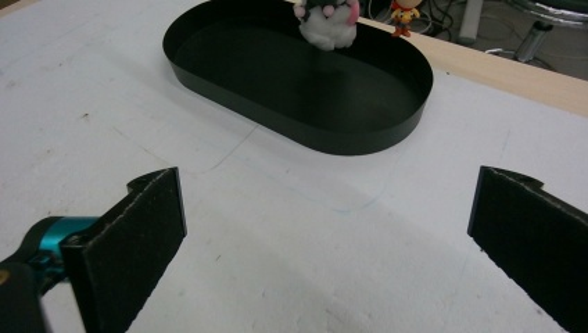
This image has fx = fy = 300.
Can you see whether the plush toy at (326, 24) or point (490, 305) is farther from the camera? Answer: plush toy at (326, 24)
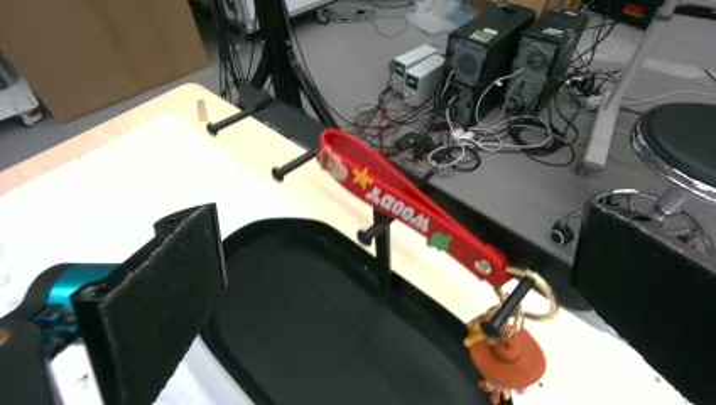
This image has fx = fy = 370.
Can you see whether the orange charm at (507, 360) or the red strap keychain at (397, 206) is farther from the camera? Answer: orange charm
